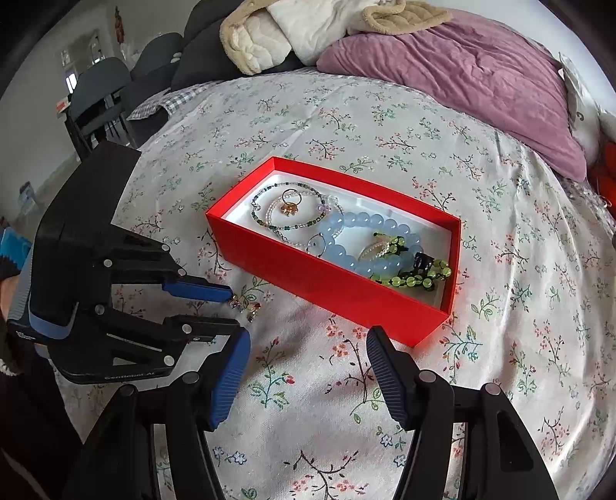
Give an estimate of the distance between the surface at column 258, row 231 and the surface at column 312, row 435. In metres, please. 0.154
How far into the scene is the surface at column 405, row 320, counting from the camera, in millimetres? 139
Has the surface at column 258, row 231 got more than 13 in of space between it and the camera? No.
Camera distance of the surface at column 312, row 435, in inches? 5.0
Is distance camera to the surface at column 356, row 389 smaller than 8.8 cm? No.
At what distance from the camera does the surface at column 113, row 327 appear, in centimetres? 10.1
